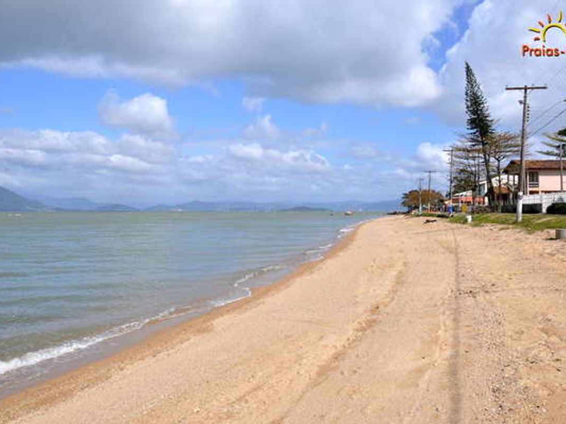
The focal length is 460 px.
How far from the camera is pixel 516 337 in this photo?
6.33 m

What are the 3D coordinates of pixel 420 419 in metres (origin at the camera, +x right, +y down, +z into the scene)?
(1.29, 1.95, 4.28)

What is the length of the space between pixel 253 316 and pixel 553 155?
72158mm

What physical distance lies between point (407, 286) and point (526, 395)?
7.25 metres

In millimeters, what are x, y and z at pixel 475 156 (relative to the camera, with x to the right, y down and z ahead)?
(24881, -7147, 59239)

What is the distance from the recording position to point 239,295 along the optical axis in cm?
1374

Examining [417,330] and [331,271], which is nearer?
[417,330]

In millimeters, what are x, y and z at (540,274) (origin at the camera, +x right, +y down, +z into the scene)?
(6128, 1496, 10910)

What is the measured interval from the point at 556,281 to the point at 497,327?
13.0ft

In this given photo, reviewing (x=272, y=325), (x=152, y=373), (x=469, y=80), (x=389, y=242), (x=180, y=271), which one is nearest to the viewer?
(x=152, y=373)

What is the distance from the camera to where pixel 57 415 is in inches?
217

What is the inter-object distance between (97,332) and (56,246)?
84.1 feet

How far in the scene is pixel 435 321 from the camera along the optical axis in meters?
7.77

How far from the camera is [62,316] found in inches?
438

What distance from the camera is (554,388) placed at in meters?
4.55

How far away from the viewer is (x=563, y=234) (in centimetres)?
1720

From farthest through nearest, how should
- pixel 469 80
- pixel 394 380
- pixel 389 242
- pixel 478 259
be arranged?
pixel 469 80
pixel 389 242
pixel 478 259
pixel 394 380

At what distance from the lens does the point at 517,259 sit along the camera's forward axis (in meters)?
14.0

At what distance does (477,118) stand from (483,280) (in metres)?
48.8

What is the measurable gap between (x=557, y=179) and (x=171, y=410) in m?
66.1

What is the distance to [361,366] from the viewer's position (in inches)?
234

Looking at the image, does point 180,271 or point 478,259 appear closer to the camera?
point 478,259

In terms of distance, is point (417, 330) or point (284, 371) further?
point (417, 330)
